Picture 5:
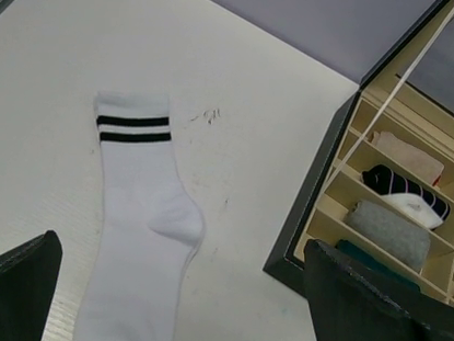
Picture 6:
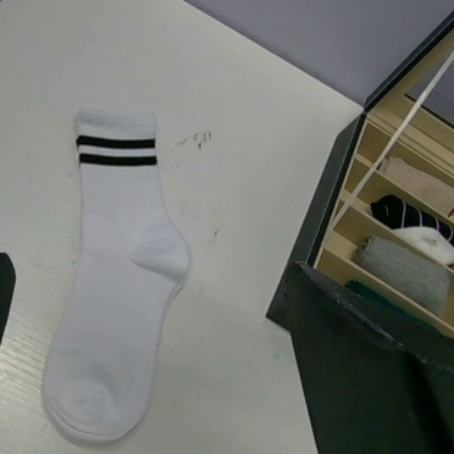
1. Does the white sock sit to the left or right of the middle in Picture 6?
left
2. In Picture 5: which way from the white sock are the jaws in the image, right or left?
right
